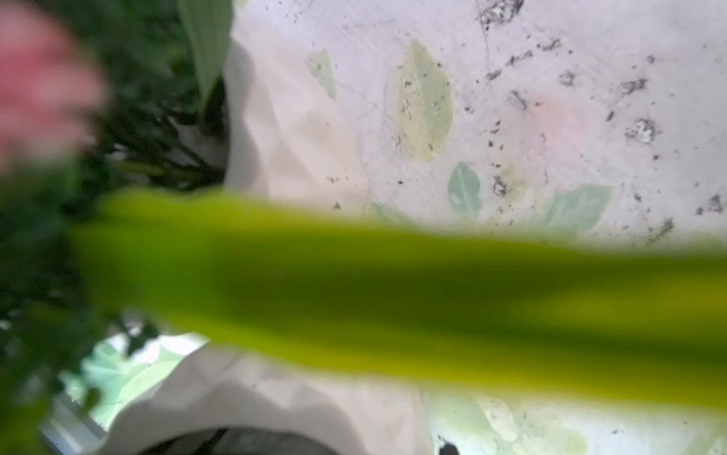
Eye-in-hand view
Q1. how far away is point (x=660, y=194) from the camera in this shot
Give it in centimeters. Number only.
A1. 12.4

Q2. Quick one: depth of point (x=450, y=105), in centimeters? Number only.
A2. 14.5

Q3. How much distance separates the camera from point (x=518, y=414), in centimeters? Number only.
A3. 13.3

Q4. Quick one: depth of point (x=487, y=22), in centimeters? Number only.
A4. 14.3

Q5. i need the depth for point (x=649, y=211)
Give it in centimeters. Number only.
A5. 12.5

